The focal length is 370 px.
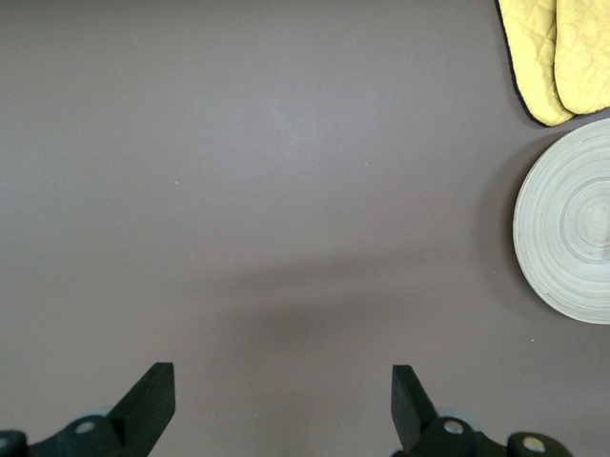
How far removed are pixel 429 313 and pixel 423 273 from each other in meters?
0.07

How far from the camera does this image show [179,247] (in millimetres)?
553

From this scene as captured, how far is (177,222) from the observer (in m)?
0.55

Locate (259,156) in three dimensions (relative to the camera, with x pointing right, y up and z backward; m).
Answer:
(-0.070, 0.111, -0.538)

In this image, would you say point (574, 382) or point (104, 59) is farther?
point (574, 382)

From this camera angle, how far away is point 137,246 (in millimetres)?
554

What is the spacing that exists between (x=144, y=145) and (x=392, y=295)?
1.417 ft

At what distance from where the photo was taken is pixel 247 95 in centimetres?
52.7

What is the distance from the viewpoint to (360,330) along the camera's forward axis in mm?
574

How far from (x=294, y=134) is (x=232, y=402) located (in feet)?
1.41

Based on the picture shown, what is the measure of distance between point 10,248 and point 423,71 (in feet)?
2.19

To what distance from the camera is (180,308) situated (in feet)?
1.86

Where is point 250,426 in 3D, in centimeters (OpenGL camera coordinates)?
(-9.3, -31.3, -59.4)

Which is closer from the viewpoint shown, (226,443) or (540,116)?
(540,116)

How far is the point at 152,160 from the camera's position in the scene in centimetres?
53.8

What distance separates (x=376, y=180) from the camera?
1.788 ft

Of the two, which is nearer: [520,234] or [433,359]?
[520,234]

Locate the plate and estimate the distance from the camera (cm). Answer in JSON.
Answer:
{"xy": [572, 223], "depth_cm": 54.8}
